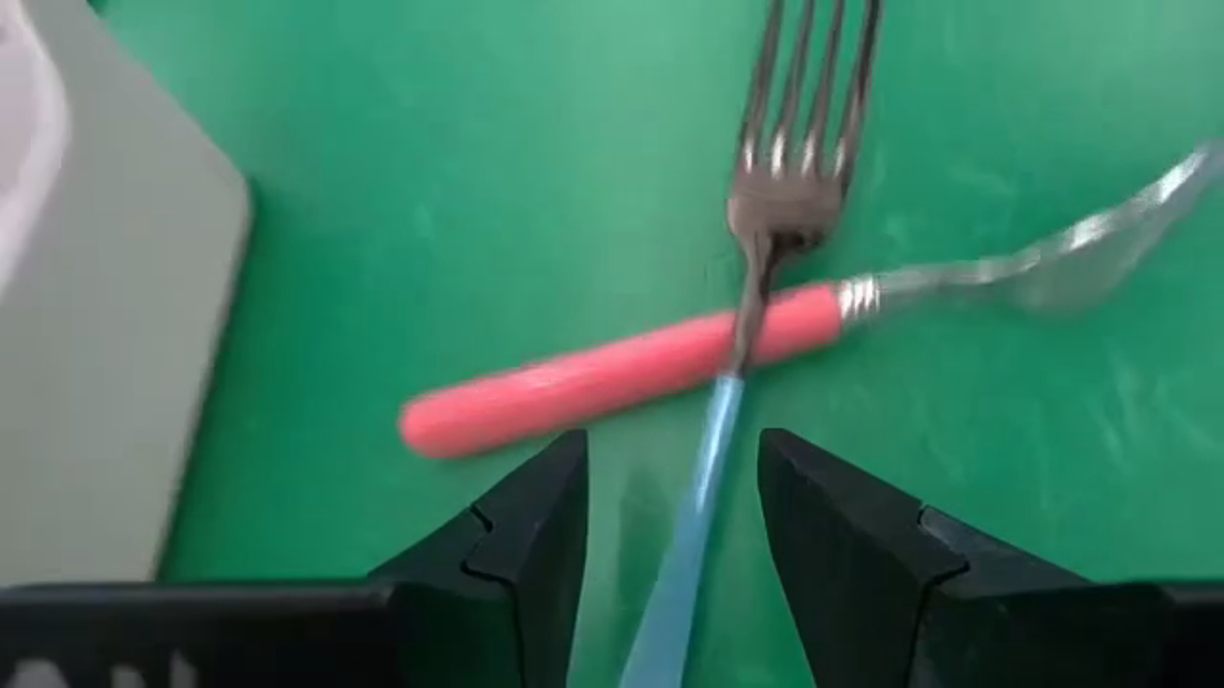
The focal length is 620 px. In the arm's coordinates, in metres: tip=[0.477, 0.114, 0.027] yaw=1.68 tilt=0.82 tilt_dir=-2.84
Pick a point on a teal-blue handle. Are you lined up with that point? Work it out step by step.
Teal-blue handle: at (691, 520)
Going straight down, the gripper lands at: (689, 490)
Gap right in the picture ≈ -0.001 m
Gap up in the picture ≈ -0.006 m
Picture right, in the arm's axes = (cos(yaw), sin(yaw)) = (cos(1.68), sin(1.68)) = (-0.109, 0.994)
Picture up, in the arm's axes = (-sin(yaw), cos(yaw)) = (-0.994, -0.109)
Move = gap right * picture right + gap up * picture up = -0.001 * (-0.109, 0.994) + (-0.006) * (-0.994, -0.109) = (0.006, 0.000) m
New position = tip + move = (0.477, 0.114) + (0.006, 0.000) = (0.483, 0.114) m
Distance to move = sqrt(0.006^2 + 0.000^2) = 0.006 m
Lined up (within 0.02 m)? 0.006 < 0.02, so yes
